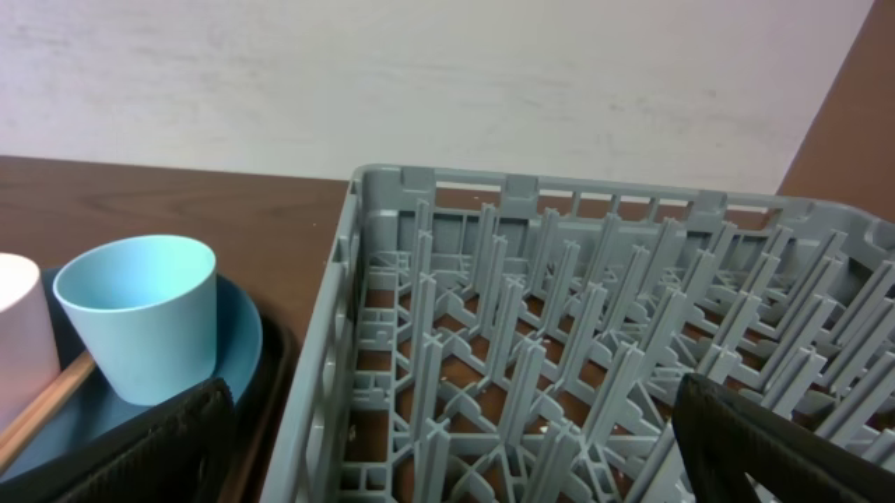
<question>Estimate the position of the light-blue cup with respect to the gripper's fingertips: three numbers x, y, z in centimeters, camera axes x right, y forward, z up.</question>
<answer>(-19.0, 18.3, 0.9)</answer>
